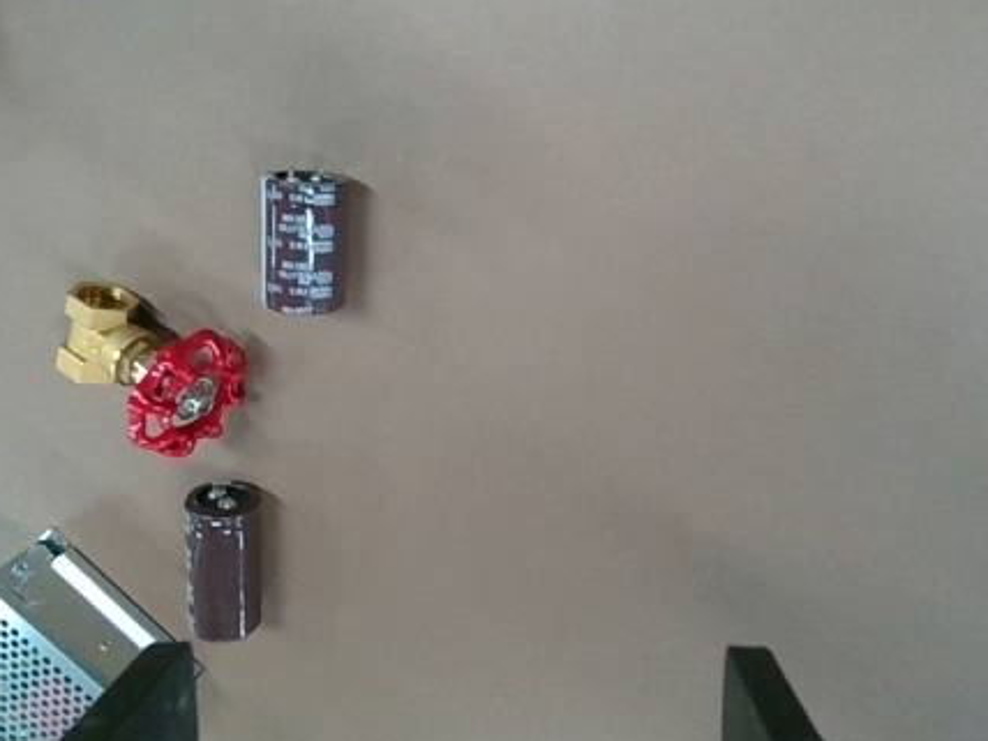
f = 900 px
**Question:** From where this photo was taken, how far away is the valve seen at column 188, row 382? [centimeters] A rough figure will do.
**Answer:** Maybe 32 centimeters.

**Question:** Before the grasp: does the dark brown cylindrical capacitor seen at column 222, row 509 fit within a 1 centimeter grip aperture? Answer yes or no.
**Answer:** No

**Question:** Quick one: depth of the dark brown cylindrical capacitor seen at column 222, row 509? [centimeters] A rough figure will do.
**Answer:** The camera is 36 centimeters from the dark brown cylindrical capacitor seen at column 222, row 509.

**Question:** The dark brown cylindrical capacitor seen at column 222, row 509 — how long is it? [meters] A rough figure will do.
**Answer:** Roughly 0.07 meters.

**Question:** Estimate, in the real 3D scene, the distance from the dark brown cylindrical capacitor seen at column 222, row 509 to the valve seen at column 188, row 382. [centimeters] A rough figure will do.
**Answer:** approx 7 centimeters

